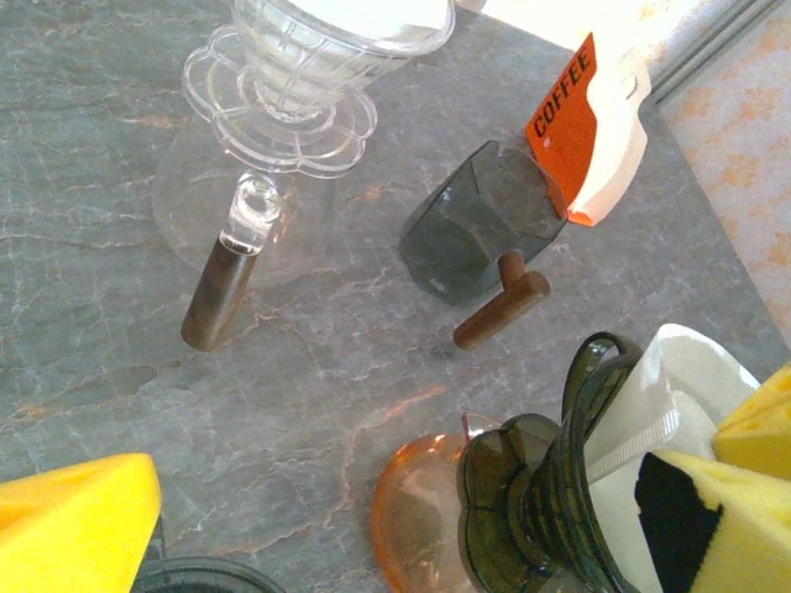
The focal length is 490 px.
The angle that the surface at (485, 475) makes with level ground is 13°.
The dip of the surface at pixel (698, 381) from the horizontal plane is 55°.
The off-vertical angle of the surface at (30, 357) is 90°.
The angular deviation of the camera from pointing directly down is 39°.
